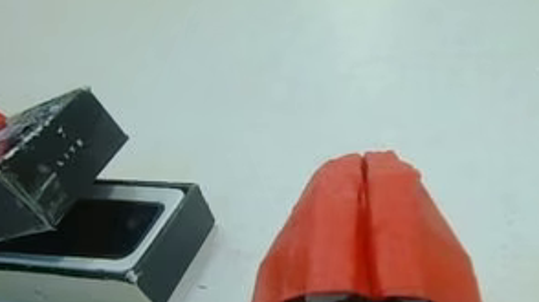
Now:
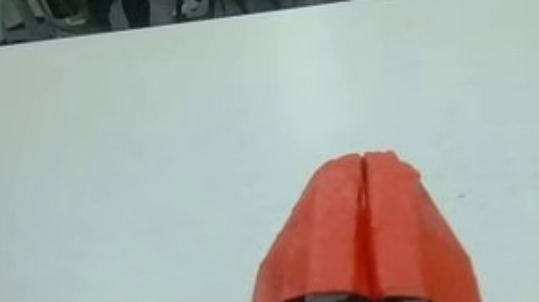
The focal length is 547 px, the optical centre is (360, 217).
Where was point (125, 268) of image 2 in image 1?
[189, 127]
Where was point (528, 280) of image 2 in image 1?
out of view
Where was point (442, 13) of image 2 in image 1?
out of view
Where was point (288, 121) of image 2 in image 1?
out of view
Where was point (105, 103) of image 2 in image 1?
out of view
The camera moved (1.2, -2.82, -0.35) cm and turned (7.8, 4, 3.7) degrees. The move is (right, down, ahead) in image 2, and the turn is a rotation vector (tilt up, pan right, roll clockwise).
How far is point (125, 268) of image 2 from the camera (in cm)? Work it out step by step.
In image 1: (189, 127)
Lens distortion: small
Corrected for the turn = (189, 127) rotated by (-7.8, -4, -3.7) degrees = (145, 214)
Parallax in y = 214 - 268 = -54 px
Pixels from centre = 214 - 217 = -3 px
Depth = (focal length * move down - pixels from centre * move ahead) / parallax = (547 * (-2.82) - (-3) * (-0.35)) / (-54) = (-1542.54 - 1.05) / (-54) = -1543.59 / (-54) = 28.6 cm
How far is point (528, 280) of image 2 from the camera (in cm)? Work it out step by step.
In image 1: out of view, so can't triangulate
Depth ≈ 22.3 cm
